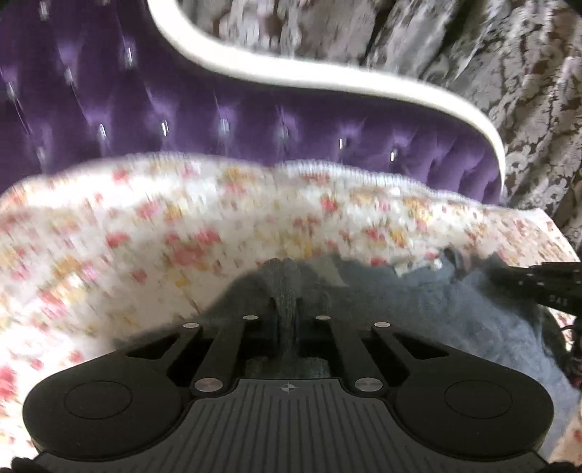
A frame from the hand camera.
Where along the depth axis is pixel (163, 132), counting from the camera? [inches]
13.8 in
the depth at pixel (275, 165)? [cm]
42.0 cm
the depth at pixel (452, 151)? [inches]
17.4 in
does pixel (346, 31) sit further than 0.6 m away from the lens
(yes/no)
no
